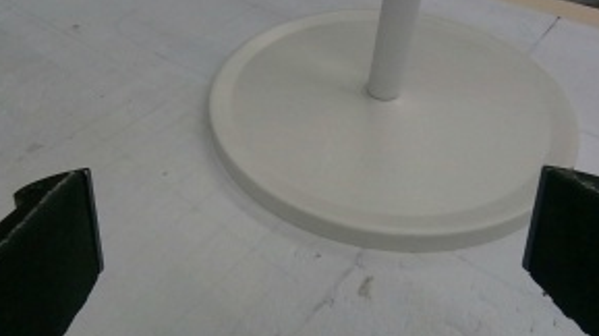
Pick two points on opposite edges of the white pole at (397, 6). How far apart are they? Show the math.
Real size ≈ 1.7 cm
Opposite edges: (385, 4), (417, 10)
Apparent size = sqrt((417 - 385)^2 + (10 - 4)^2) = 33 px
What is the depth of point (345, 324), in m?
0.178
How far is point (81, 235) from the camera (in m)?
0.085
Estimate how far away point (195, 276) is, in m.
0.197
